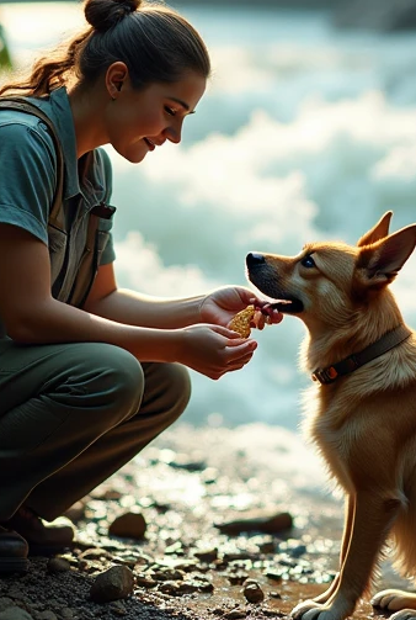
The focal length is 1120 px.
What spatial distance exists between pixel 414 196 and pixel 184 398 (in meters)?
5.17

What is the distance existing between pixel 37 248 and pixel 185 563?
121 centimetres

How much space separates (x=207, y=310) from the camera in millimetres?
3223

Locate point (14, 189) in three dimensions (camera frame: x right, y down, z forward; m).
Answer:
(-0.46, -0.29, 2.68)

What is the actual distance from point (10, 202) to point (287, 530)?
1.74 metres

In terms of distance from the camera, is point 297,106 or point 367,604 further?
point 297,106

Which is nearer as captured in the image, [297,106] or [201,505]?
[201,505]

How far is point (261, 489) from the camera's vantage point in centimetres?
434

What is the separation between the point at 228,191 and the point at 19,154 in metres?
5.61

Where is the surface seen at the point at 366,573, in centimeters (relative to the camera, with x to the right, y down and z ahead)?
(42, 70, 308)

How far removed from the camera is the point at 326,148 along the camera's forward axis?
8.90 meters

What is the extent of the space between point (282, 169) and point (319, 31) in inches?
577

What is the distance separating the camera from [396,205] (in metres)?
8.18

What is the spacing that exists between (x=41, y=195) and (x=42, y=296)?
0.25 metres

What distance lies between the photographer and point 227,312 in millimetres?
3257

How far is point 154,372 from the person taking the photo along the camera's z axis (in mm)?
3325

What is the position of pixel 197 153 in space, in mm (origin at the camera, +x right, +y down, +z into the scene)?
(-91, -1348, 9632)

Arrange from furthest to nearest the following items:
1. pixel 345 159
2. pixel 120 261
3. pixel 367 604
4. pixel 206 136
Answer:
pixel 206 136, pixel 345 159, pixel 120 261, pixel 367 604

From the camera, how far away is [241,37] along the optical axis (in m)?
21.4

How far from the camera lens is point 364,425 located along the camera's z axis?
122 inches

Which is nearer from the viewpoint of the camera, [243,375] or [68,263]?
[68,263]

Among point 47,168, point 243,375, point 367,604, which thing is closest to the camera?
point 47,168

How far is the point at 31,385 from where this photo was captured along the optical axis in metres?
2.84
